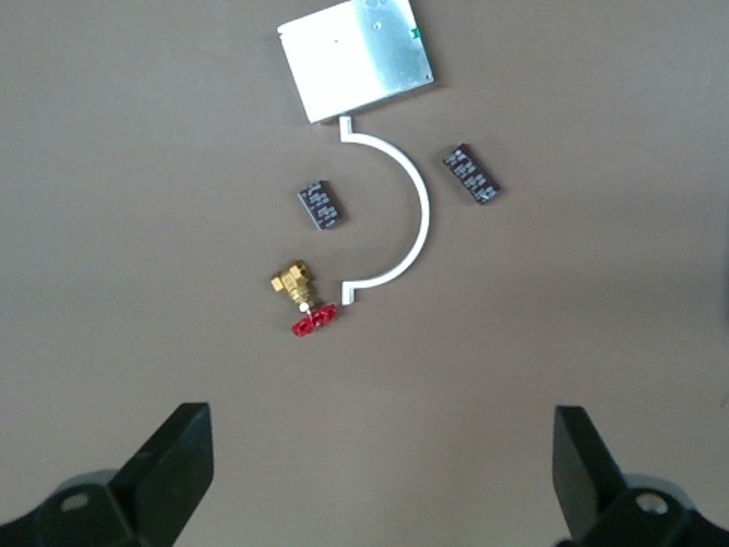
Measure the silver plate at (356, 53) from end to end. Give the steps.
Physical size ≈ 12.9 cm
Edge pixels: (294, 75), (419, 31)
Size in pixels = sqrt((419 - 294)^2 + (75 - 31)^2) = 133 px
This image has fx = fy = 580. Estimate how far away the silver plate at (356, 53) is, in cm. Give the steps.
Distance = focal length * physical size / size in pixels = 580 * 12.9 / 133 = 56.3 cm
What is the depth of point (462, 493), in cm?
66.8
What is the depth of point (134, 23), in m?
0.61
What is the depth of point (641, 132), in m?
0.60
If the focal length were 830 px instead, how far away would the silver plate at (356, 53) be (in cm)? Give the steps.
Distance = focal length * physical size / size in pixels = 830 * 12.9 / 133 = 80.5 cm
